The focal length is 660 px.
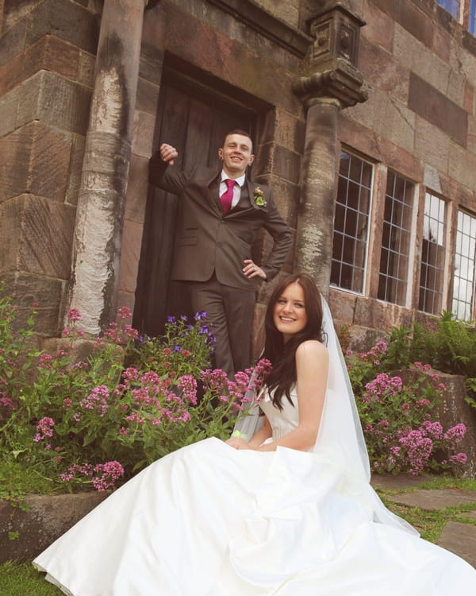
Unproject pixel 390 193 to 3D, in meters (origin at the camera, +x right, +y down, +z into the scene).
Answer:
(1.91, -1.30, 8.20)

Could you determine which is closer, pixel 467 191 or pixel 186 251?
pixel 186 251

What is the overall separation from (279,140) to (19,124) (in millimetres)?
2602

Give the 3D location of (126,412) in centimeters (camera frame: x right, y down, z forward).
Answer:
(-57, 59, 336)

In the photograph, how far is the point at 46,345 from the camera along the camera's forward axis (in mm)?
4551

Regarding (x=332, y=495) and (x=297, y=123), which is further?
(x=297, y=123)

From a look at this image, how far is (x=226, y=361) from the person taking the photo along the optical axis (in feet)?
16.9

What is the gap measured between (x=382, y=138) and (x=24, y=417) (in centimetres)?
590

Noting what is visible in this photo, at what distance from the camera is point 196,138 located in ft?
20.4

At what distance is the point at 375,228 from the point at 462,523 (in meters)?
4.57

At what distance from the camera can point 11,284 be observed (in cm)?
458

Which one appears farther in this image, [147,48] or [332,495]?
[147,48]

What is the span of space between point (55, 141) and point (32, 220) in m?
0.63

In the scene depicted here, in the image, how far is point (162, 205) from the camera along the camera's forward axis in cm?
593

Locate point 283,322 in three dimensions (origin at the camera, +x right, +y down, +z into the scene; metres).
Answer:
(0.22, 0.12, 3.21)

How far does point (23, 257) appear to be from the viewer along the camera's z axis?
4.61m

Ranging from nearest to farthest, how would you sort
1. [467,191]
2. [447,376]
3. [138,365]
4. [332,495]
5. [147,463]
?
[332,495], [147,463], [138,365], [447,376], [467,191]

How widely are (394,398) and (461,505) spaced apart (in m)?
1.31

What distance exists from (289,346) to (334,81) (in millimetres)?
4069

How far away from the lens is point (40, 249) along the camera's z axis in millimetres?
4695

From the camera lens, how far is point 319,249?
6445mm

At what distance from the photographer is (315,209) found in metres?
6.48

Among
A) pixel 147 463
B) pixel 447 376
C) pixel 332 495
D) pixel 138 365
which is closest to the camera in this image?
pixel 332 495
